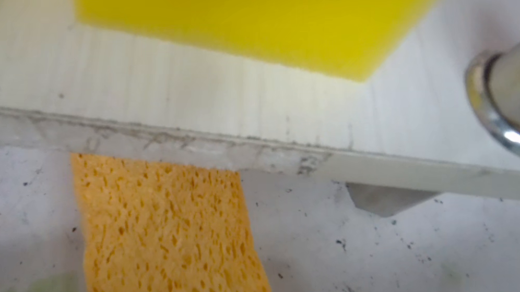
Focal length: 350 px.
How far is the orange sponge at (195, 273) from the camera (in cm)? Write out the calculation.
Real size ≈ 4.7 cm
Edges: (86, 286), (262, 266)
Apparent size = sqrt((262 - 86)^2 + (286 - 266)^2) = 177 px
Depth = focal length * real size / apparent size = 350 * 4.7 / 177 = 9.3 cm
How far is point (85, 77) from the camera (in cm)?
7.4
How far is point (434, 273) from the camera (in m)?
0.142
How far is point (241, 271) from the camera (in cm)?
9.7
